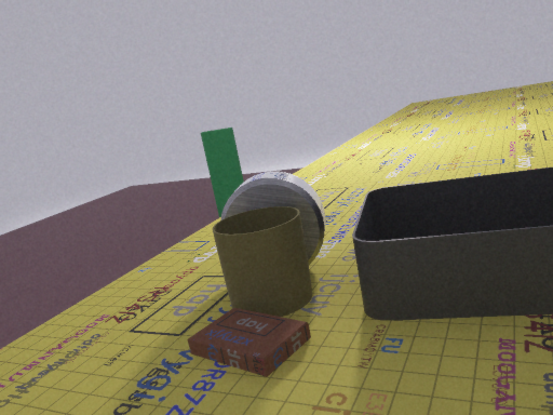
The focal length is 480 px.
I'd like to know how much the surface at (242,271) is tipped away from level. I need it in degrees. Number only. 89
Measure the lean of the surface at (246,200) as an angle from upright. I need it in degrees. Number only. 0
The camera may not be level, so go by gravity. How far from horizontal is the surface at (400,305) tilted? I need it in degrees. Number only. 90
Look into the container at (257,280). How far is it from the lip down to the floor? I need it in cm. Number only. 6
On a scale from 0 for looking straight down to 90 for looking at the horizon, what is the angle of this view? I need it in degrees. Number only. 76
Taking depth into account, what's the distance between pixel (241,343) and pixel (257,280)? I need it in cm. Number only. 5
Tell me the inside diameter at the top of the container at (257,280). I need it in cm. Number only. 6
